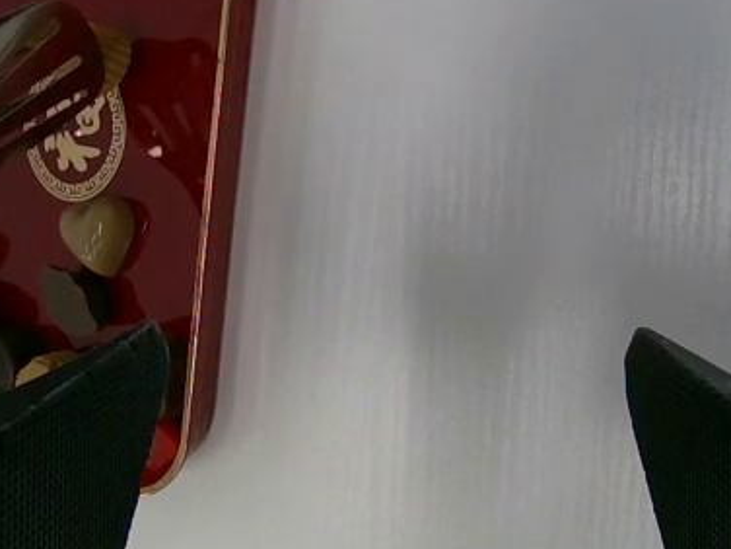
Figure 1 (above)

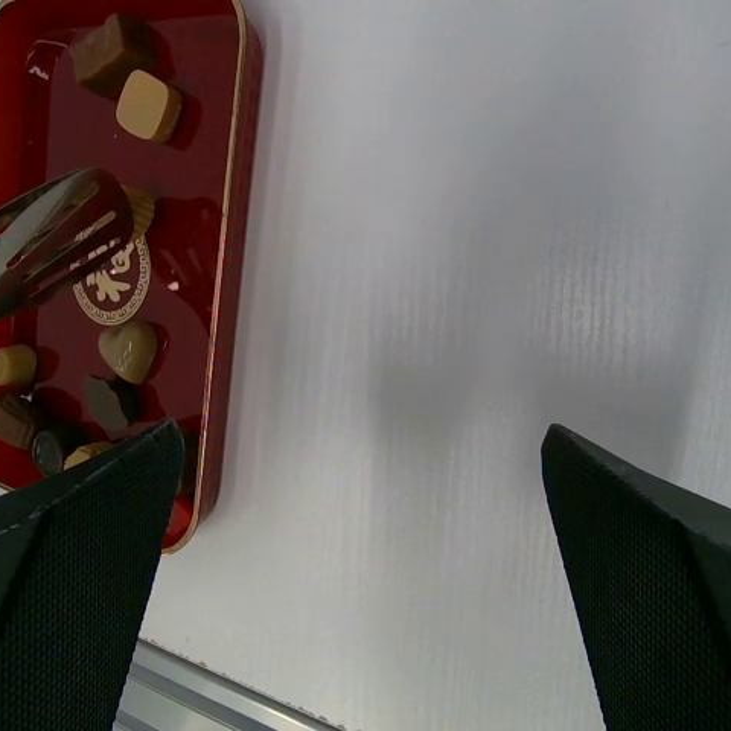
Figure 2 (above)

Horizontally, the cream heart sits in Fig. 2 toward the left.
